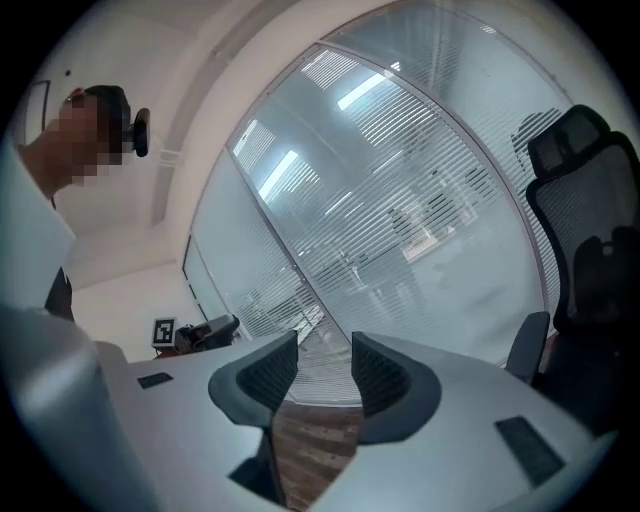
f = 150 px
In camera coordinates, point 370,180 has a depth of 57.0 centimetres.
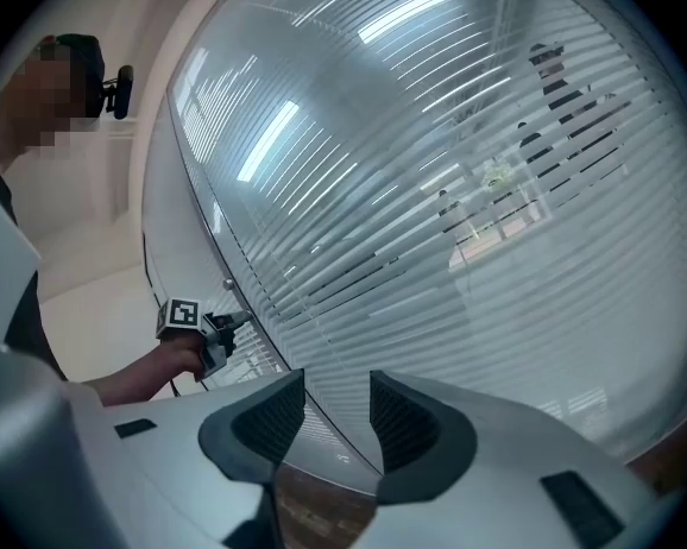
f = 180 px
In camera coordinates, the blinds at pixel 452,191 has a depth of 18.1 centimetres.
